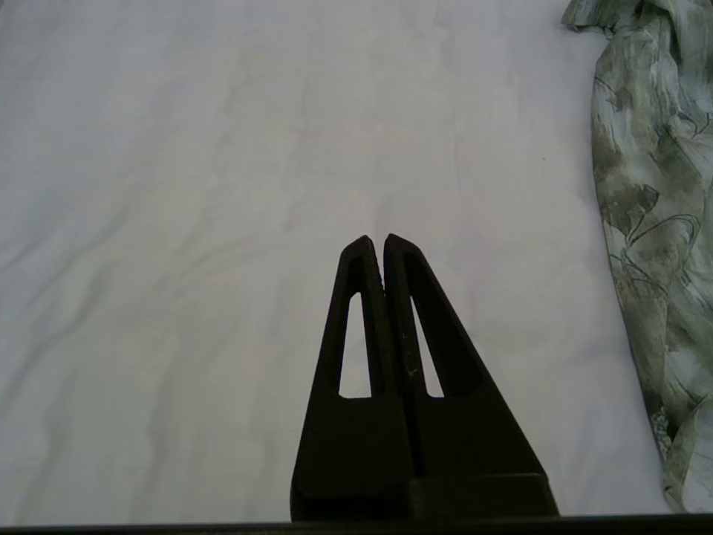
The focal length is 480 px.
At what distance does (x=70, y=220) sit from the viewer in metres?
0.37

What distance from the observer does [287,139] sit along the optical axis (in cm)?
41.7

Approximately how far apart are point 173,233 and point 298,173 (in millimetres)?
111

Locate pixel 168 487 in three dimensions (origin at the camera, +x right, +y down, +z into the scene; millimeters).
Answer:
(-114, 134, 286)

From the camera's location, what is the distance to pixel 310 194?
1.273 feet

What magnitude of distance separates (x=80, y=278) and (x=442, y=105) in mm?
332

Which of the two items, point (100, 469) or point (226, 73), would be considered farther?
point (226, 73)

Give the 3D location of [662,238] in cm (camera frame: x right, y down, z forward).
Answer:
(21.4, -2.0, 34.6)

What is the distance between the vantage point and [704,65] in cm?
44.0

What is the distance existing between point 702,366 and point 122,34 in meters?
0.57

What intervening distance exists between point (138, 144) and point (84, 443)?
247 millimetres

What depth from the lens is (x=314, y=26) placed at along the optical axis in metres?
0.49

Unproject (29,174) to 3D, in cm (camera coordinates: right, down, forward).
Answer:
(-27.5, -7.8, 39.3)

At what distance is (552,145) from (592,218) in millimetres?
79

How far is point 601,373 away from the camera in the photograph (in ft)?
1.02

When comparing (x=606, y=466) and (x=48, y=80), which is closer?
(x=606, y=466)

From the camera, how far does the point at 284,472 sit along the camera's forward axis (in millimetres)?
290

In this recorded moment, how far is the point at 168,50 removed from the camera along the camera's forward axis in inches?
18.57

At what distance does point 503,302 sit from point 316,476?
11.42 inches

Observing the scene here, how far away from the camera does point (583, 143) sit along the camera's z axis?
0.42 metres
